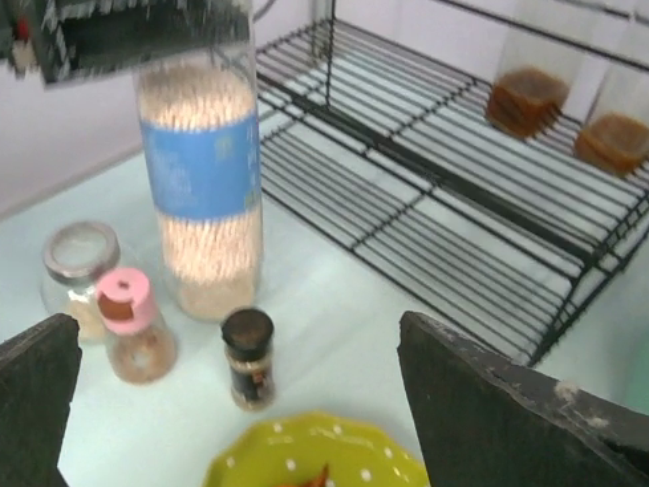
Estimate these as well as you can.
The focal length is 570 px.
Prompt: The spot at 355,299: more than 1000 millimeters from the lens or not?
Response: no

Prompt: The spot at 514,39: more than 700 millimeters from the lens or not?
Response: no

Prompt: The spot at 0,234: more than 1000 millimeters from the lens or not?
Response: no

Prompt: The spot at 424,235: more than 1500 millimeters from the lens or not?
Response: no

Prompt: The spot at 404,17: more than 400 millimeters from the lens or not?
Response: yes

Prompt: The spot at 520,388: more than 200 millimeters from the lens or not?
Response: no

